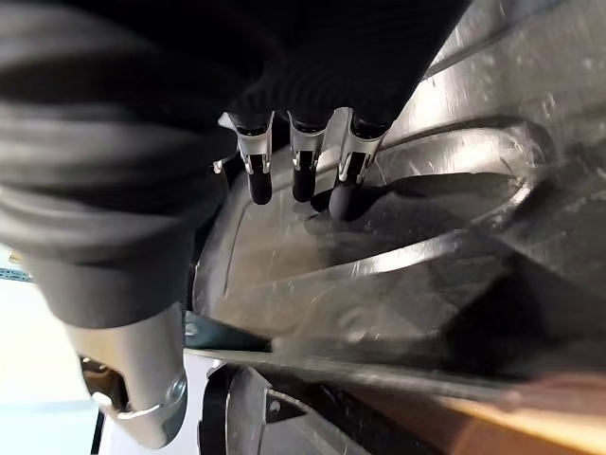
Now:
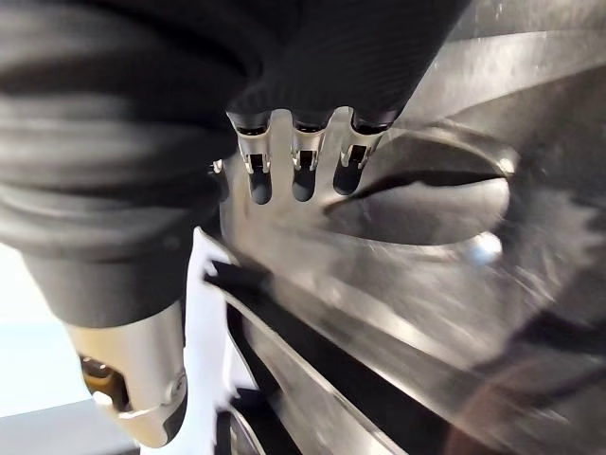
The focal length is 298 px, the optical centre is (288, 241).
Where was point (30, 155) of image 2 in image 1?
on the gripper
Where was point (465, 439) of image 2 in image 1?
out of view
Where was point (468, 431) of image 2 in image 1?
out of view
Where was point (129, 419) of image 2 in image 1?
on the gripper
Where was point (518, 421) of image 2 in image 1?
out of view
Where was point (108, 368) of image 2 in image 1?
on the gripper
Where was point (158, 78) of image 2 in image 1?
on the gripper
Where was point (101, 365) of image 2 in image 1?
on the gripper
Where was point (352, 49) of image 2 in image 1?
on the gripper
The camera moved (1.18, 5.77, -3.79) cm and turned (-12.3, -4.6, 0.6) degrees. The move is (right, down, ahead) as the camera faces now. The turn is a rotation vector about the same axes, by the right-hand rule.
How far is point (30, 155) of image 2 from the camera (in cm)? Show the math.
Same point in image 1: it moves with the camera, so can't triangulate
Depth by eye ≈ 4.8 cm
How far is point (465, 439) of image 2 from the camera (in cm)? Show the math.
Same point in image 1: out of view, so can't triangulate
Depth by eye ≈ 13.6 cm
